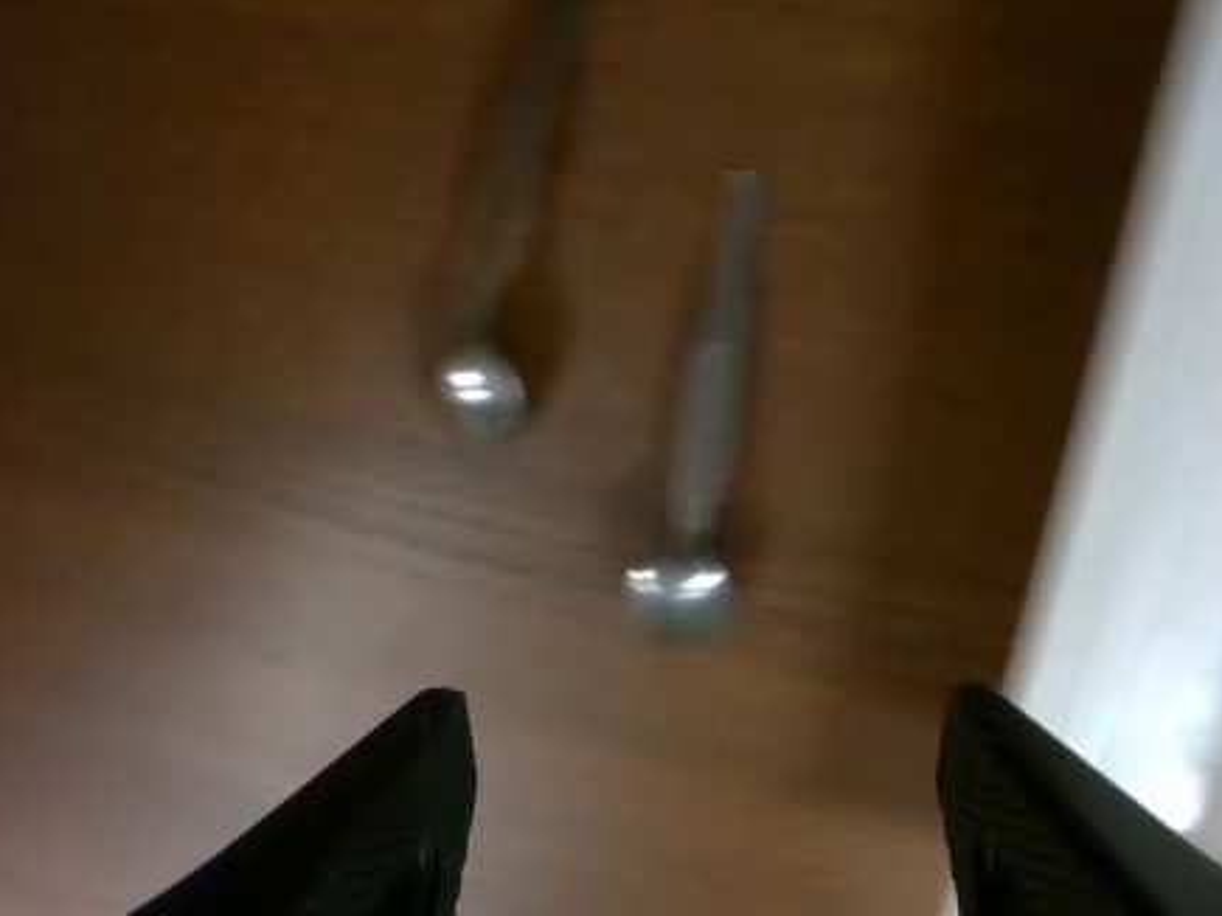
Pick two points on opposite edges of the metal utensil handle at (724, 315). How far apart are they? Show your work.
Real size: about 9.5 cm
Edge pixels: (694, 539), (745, 171)
Size in pixels = sqrt((745 - 694)^2 + (539 - 171)^2) = 372 px
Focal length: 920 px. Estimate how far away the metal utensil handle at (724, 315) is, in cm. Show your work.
Depth = focal length * real size / size in pixels = 920 * 9.5 / 372 = 23.5 cm
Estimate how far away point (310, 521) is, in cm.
26.6
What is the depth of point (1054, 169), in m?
0.191
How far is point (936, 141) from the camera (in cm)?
19.4
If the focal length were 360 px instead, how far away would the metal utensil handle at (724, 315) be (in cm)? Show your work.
Depth = focal length * real size / size in pixels = 360 * 9.5 / 372 = 9.2 cm
